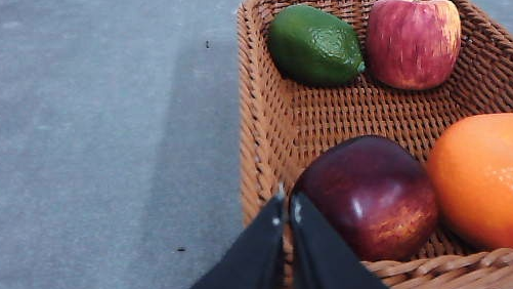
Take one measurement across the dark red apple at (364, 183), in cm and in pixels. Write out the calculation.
Actual size ≈ 5.9 cm
Endpoints: (330, 148), (423, 245)
Apparent size = sqrt((423 - 330)^2 + (245 - 148)^2) = 134 px
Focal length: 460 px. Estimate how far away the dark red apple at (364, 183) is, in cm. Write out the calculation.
Depth = focal length * actual size / apparent size = 460 * 5.9 / 134 = 20.3 cm
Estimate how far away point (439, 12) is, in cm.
33.6
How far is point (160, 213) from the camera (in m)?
0.277
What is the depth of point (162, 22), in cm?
50.7
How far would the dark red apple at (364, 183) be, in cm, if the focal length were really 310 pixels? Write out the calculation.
Depth = focal length * actual size / apparent size = 310 * 5.9 / 134 = 13.6 cm
